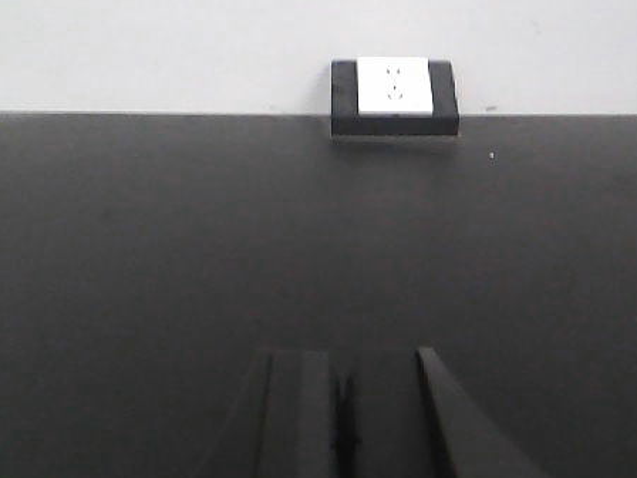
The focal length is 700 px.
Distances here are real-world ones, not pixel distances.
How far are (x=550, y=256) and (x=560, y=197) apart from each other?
126 mm

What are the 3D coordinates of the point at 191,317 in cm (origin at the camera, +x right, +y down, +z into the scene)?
(-8.3, 5.1, 46.4)

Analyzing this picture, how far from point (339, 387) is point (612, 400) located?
1.091 ft

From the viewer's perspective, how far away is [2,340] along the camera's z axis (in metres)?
0.442

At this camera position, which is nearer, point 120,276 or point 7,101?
point 120,276

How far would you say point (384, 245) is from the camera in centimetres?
55.7

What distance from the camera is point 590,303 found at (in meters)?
0.477

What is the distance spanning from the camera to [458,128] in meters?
0.823

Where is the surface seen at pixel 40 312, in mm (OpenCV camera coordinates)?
(-182, 48, 472)

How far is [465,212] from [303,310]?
8.30 inches

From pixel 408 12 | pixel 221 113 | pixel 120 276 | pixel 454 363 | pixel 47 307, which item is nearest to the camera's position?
pixel 454 363

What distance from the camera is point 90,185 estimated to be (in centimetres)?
66.8

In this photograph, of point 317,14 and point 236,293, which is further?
point 317,14

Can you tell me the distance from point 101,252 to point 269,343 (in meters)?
0.182

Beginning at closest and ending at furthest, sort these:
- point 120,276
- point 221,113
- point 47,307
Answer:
1. point 47,307
2. point 120,276
3. point 221,113

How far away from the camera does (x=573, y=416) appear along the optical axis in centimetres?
37.7

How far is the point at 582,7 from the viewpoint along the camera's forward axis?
32.36 inches

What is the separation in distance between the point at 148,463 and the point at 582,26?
0.725 meters

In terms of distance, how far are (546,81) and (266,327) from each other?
57.8cm

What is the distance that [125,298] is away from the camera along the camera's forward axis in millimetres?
486

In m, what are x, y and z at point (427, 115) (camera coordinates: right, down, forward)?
(0.123, -0.140, 0.790)

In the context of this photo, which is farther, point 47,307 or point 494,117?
point 494,117

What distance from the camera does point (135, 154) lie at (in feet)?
2.438
